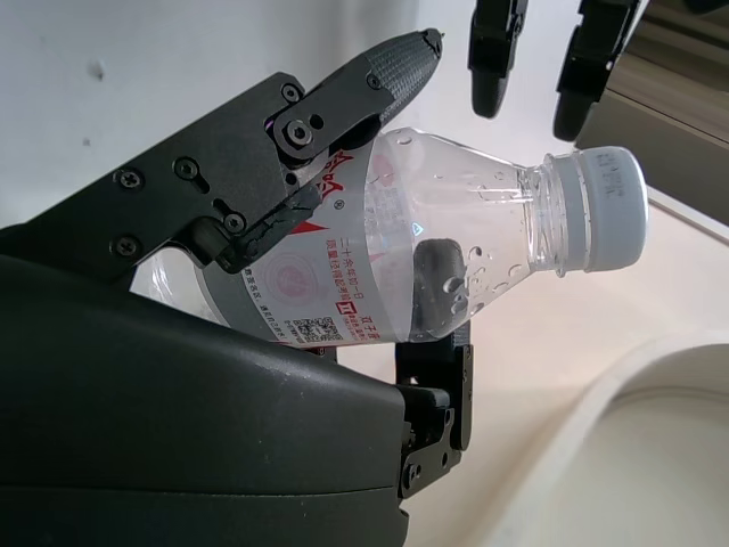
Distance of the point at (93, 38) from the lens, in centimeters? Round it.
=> Estimated at 14 centimeters.
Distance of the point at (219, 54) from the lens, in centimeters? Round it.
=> Estimated at 18 centimeters.
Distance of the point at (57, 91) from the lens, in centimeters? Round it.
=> Estimated at 15 centimeters.
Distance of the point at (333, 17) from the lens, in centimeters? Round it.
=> Estimated at 21 centimeters.
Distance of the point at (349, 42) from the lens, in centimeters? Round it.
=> Estimated at 23 centimeters.
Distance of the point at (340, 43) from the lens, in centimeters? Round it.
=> Estimated at 23 centimeters.
